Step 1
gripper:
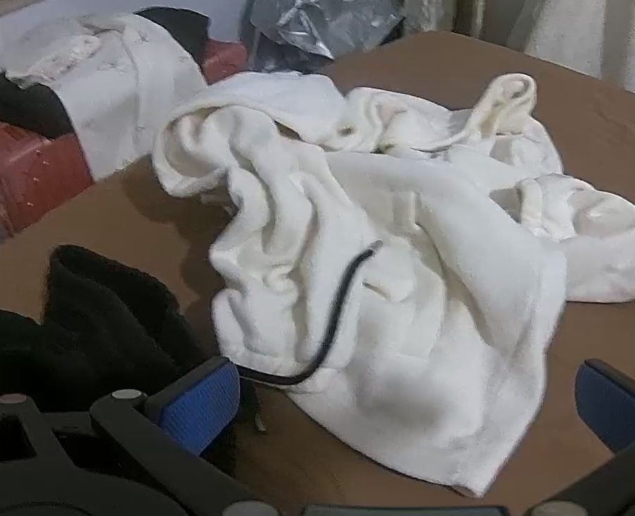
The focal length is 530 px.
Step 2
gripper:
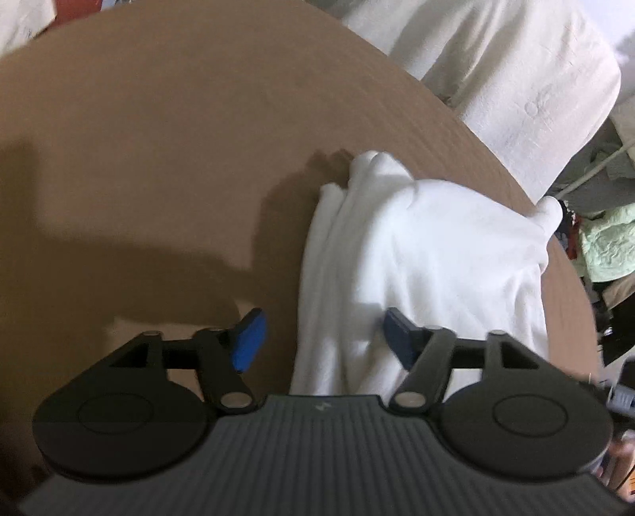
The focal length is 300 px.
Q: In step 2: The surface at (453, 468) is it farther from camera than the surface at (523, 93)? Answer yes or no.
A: no
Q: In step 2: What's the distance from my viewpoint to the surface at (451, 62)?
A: Approximately 0.581 meters.
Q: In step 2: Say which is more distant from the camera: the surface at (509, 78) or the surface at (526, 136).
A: The surface at (526, 136) is the more distant one.
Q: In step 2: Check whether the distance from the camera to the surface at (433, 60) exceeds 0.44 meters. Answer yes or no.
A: yes
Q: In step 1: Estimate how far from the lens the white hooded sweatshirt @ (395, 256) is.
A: The camera is 0.354 meters from the white hooded sweatshirt @ (395, 256).
